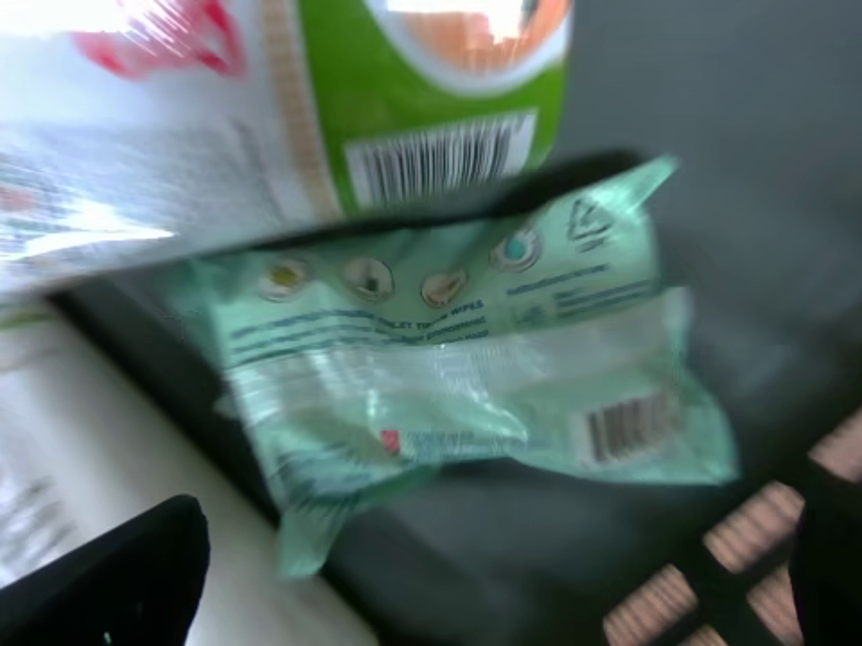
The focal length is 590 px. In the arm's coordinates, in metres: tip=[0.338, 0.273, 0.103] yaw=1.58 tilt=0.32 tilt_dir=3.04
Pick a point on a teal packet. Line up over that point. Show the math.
Teal packet: pixel (422, 349)
Going straight down, the gripper lands at: (480, 436)
Offset right in the image ~ -0.014 m
Offset up in the image ~ 0.021 m
Image right, in the arm's axes = (cos(yaw), sin(yaw)) = (cos(1.58), sin(1.58)) = (-0.009, 1.000)
Image up, in the arm's axes = (-sin(yaw), cos(yaw)) = (-1.000, -0.009)
Move = offset right * image right + offset up * image up = -0.014 * (-0.009, 1.000) + 0.021 * (-1.000, -0.009) = (-0.021, -0.014) m
Goal = tip + move = (0.338, 0.273) + (-0.021, -0.014) = (0.317, 0.259) m
Length of the move = sqrt((-0.021)**2 + (-0.014)**2) = 0.025 m
Already lined up (within 0.02 m)? 0.025 >= 0.02, so no
